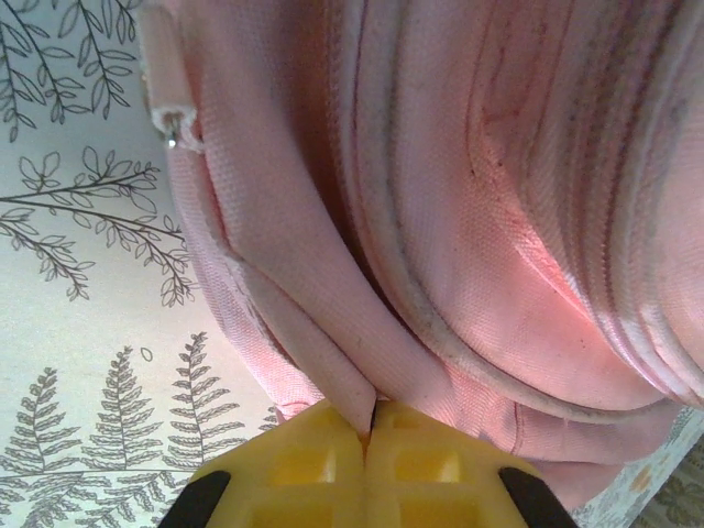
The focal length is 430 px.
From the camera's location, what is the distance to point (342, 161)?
9.1cm

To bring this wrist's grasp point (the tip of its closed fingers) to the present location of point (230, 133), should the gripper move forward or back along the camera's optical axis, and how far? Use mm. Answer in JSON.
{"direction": "back", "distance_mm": 19}

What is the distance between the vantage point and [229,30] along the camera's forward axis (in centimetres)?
7.5

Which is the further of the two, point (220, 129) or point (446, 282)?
point (446, 282)

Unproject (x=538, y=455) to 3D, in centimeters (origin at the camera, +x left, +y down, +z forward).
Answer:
(-6.1, 6.4, 14.2)

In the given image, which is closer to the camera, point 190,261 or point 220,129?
point 220,129

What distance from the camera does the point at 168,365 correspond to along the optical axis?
12.6cm

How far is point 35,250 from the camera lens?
0.10 m

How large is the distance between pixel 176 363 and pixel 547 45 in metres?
0.12

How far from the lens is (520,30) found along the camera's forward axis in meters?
0.09

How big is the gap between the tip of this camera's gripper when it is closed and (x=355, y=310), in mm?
27

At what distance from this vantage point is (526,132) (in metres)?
0.09

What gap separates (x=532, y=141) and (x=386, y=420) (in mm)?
65

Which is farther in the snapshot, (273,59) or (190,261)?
(190,261)

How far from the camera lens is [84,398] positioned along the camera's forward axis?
0.383ft

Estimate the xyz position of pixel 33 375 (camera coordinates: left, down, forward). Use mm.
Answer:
(82, 28, 108)

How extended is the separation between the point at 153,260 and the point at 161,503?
9.1cm

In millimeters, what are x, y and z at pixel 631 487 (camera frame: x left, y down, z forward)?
(-329, 266, 505)

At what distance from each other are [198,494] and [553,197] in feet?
0.28

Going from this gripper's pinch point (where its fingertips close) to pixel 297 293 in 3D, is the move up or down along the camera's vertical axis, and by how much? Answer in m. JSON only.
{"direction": "up", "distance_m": 0.029}

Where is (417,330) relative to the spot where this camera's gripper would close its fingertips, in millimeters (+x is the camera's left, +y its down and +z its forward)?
(-13, -19, 6)

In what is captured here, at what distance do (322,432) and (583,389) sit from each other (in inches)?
3.63

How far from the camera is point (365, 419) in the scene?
79 millimetres

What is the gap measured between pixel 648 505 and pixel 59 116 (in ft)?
2.80

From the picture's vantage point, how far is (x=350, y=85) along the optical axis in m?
0.09
